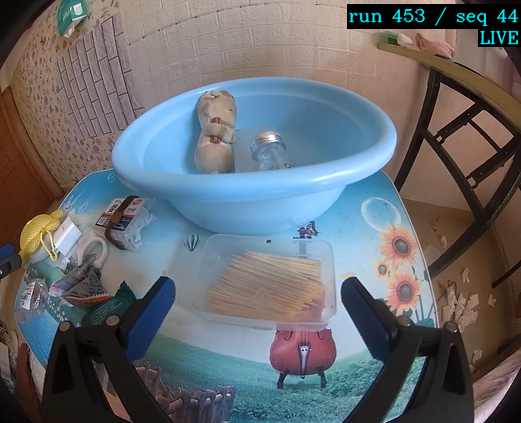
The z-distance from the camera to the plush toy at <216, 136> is 20.2 cm.
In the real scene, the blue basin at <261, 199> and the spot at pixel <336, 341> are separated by 11.3 cm, point to point.
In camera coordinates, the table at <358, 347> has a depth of 10.8 cm.
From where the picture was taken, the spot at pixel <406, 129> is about 53.8 cm away.
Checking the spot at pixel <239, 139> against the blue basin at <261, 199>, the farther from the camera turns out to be the spot at pixel <239, 139>.
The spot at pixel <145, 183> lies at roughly 8.8 cm from the camera.
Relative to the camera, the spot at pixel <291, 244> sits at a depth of 17.0 cm.
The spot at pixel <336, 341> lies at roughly 11.4 cm from the camera.
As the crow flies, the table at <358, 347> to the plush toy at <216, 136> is 23.6 cm.
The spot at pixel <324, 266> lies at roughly 15.4 cm from the camera.
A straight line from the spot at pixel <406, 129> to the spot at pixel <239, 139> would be 68.2 cm long.
